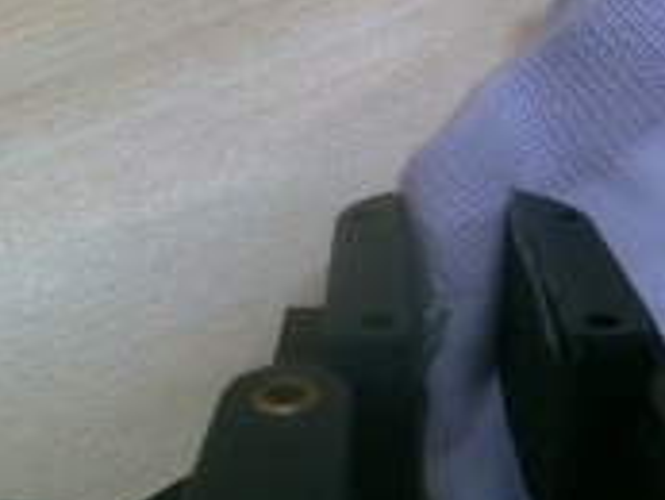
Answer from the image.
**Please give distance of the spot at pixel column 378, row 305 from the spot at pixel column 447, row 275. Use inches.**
About 0.8 inches.

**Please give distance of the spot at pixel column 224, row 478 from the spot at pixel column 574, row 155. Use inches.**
About 2.2 inches.

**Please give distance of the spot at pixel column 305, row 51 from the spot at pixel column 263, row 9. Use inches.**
About 0.3 inches.

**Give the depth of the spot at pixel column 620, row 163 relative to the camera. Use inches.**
About 3.8 inches.

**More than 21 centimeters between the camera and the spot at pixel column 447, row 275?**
Nope.

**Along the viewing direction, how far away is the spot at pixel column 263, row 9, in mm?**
About 118 millimeters.

